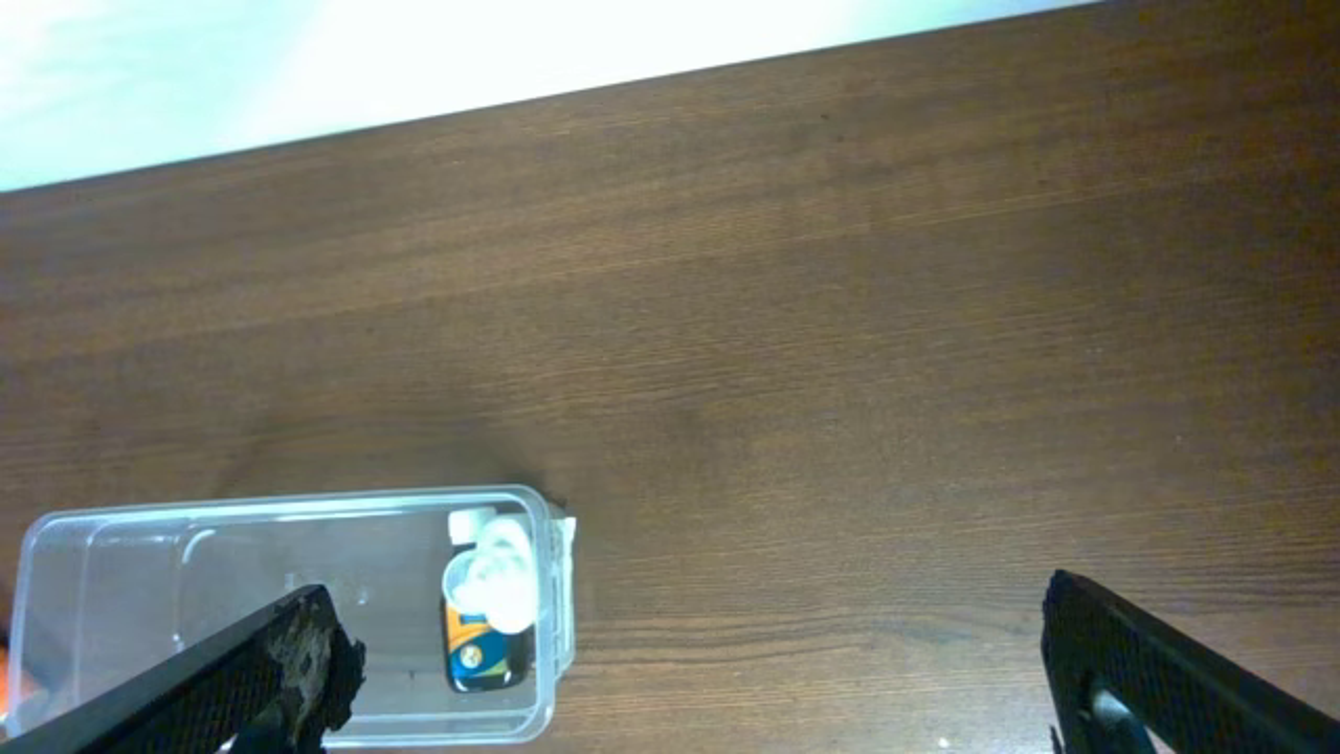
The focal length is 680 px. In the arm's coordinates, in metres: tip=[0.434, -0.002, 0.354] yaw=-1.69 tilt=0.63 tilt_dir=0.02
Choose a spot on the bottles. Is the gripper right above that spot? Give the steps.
Bottles: at (495, 597)
Going straight down, the gripper lands at: (721, 534)
Offset right in the picture ≈ -0.118 m
Offset up in the picture ≈ -0.031 m
Picture right, in the arm's axes = (cos(yaw), sin(yaw)) = (cos(-1.69), sin(-1.69)) = (-0.119, -0.993)
Picture up, in the arm's axes = (-sin(yaw), cos(yaw)) = (0.993, -0.119)
Move = offset right × picture right + offset up × picture up = -0.118 × (-0.119, -0.993) + (-0.031) × (0.993, -0.119) = (-0.017, 0.121) m
Goal = tip + move = (0.434, -0.002) + (-0.017, 0.121) = (0.417, 0.119) m
Distance to move = √((-0.017)² + 0.121²) = 0.122 m
Lined up (within 0.02 m)? 0.122 ≥ 0.02, so no
